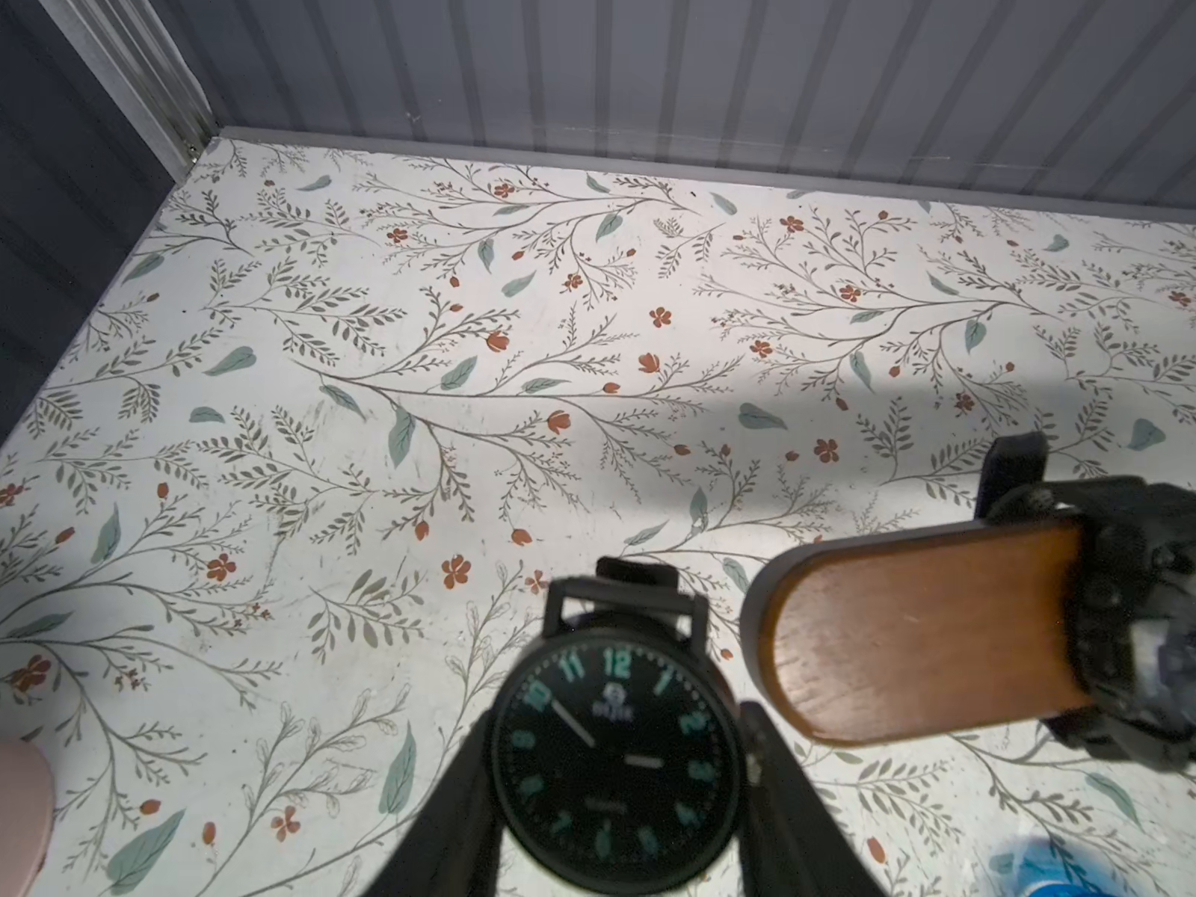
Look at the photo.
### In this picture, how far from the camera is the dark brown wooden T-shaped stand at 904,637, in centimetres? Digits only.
12.2

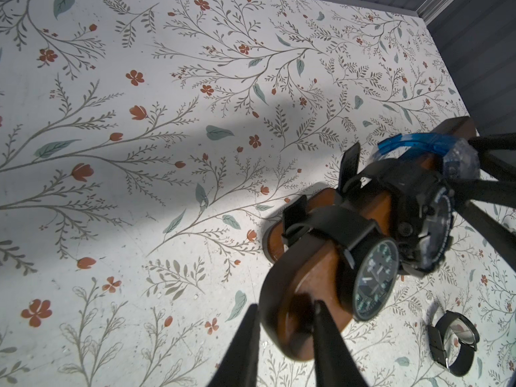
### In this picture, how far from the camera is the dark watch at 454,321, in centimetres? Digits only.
31.2

